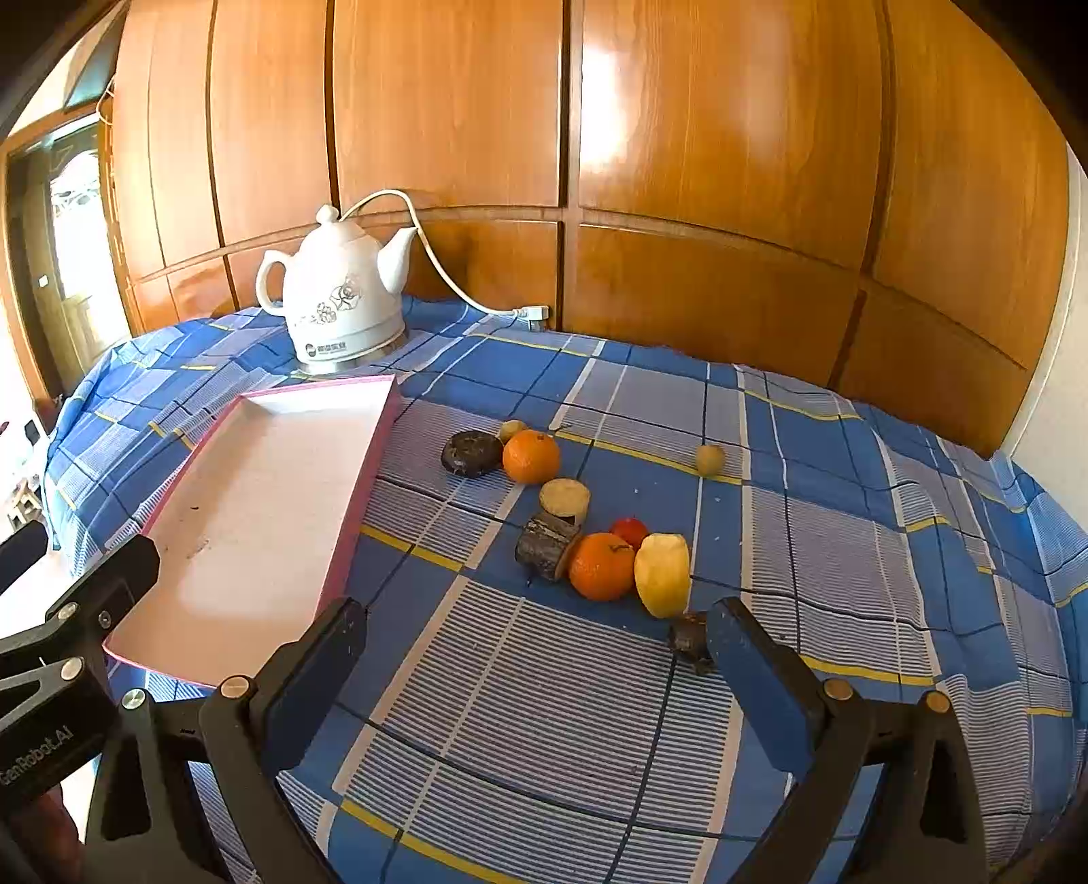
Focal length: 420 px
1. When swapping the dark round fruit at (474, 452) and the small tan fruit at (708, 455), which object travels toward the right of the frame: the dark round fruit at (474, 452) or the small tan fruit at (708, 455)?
the dark round fruit
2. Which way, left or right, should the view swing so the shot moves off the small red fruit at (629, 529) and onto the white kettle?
left
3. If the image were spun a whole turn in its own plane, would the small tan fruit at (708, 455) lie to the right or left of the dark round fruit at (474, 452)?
right
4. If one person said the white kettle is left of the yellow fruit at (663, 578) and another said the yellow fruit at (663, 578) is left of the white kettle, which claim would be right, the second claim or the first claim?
the first claim
